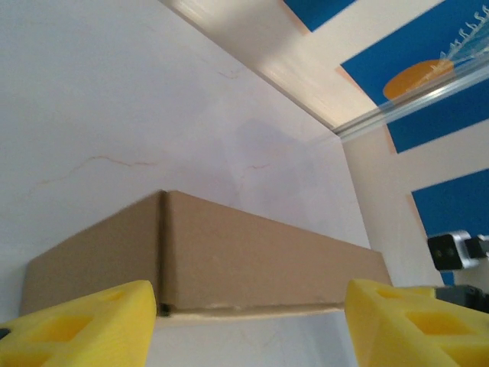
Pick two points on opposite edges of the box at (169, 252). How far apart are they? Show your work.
True size: about 28.6 cm
Edge pixels: (41, 254), (374, 251)
Size in the image = sqrt((374 - 41)^2 + (254 - 251)^2) = 333 px
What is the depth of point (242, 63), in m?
0.60
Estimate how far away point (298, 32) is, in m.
0.56
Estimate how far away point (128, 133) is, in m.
0.33
